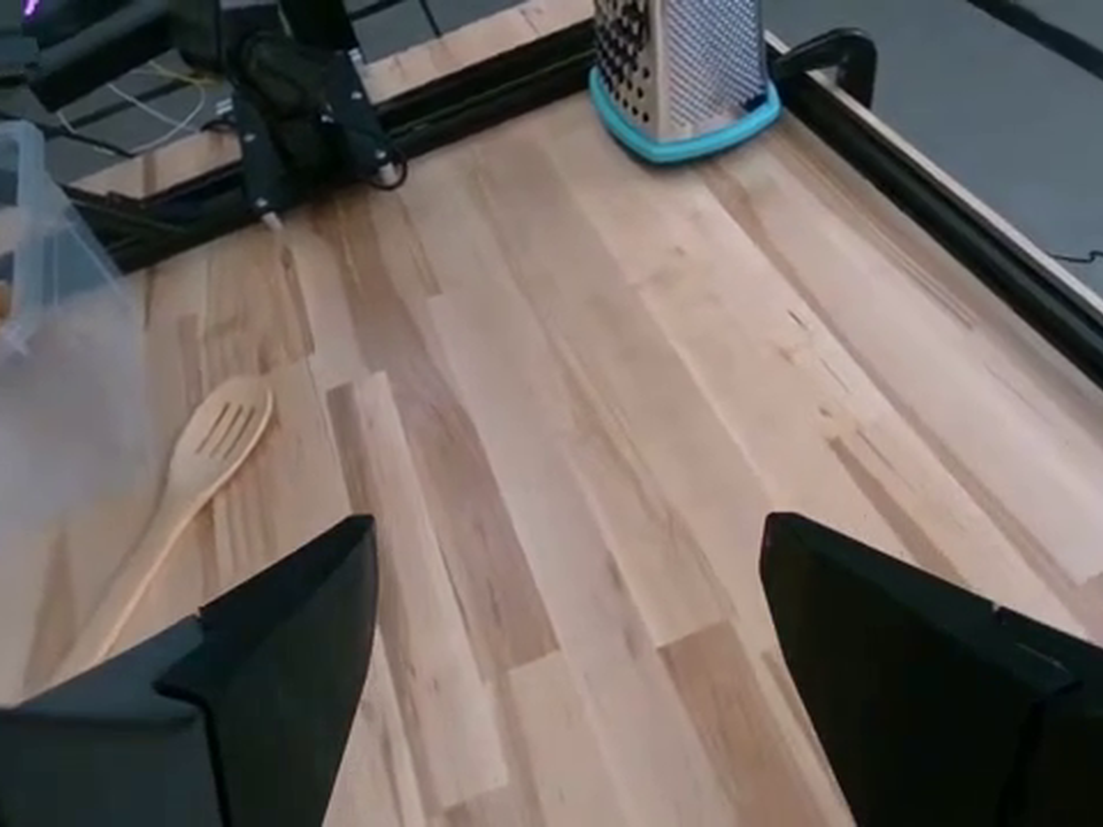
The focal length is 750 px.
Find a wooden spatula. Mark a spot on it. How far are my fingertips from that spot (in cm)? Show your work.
Where the fingertips would meet: pixel (585, 541), depth ≈ 10.9 cm
Wooden spatula: pixel (226, 426), depth ≈ 51.4 cm
Forward = object depth - fingertip depth = 51.4 - 10.9 = 40.5 cm
Right of the fingertips ≈ -20.9 cm
Down from the fingertips ≈ -1.0 cm
Straight-line distance = √(forward² + right² + down²) = √(40.5² + (-20.9)² + (-1.0)²) = 45.6 cm
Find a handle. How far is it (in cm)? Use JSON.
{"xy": [97, 635], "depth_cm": 43.7}
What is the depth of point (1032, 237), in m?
1.576
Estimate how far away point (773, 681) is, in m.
0.348
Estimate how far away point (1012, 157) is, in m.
1.731
